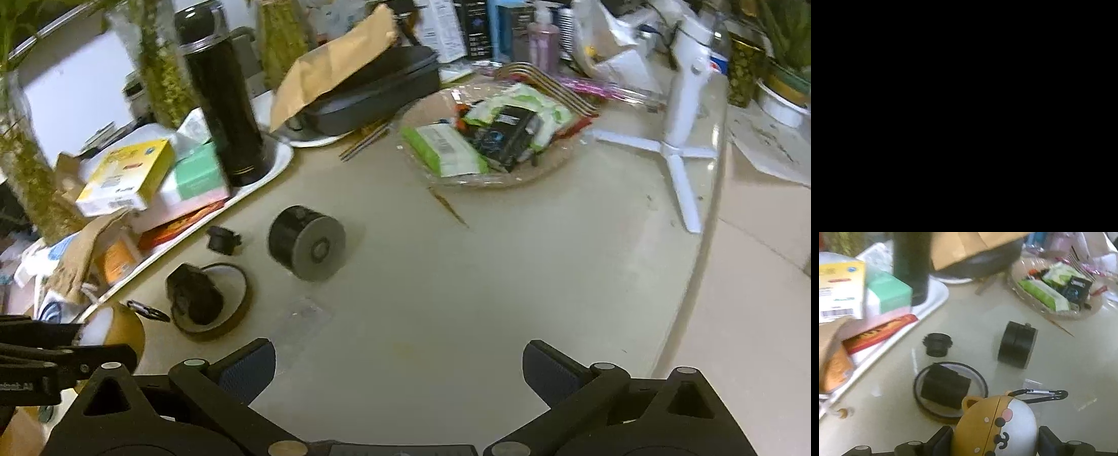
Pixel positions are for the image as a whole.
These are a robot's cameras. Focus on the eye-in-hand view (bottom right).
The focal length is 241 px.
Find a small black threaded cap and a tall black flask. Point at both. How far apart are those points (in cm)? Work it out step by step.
Small black threaded cap: pixel (937, 344), depth ≈ 29.9 cm
Tall black flask: pixel (912, 239), depth ≈ 29.7 cm
Gap in the image plane ≈ 16.7 cm
Depth gap = 29.9 − 29.7 = 0.2 cm
Straight-line distance = √(gap in the image plane² + depth gap²) = √(16.7² + 0.2²) = 16.7 cm
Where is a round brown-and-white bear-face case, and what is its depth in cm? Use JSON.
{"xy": [997, 445], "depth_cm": 11.6}
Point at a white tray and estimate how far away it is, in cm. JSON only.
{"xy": [932, 302], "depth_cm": 37.9}
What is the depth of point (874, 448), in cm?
22.3
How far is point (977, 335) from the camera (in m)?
0.368
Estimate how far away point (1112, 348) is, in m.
0.423
